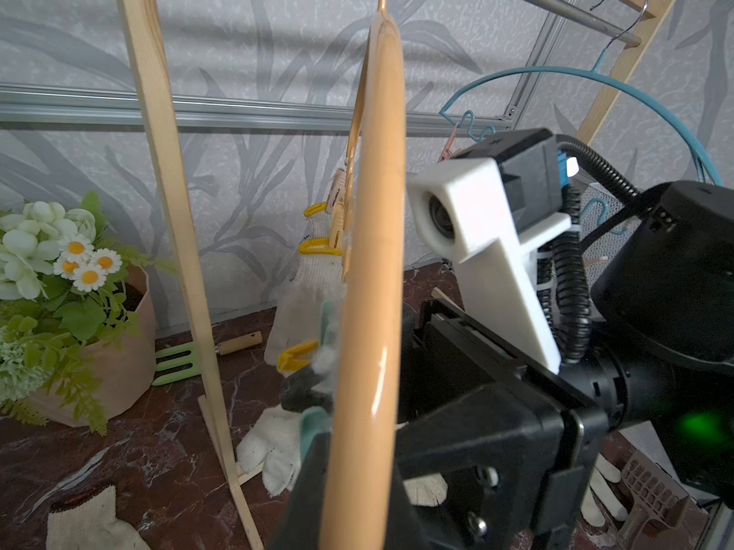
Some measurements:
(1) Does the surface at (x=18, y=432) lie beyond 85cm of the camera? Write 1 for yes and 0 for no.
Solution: 0
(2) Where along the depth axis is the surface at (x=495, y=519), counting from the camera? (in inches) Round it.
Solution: I'd estimate 4in.
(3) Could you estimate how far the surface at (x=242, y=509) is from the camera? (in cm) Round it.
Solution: Somewhere near 40cm.
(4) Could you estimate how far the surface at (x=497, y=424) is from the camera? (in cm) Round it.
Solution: 10cm from the camera.
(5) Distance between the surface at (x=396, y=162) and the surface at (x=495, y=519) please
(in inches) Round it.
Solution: About 5in apart.
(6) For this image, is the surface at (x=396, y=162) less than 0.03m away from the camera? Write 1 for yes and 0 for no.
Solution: 0
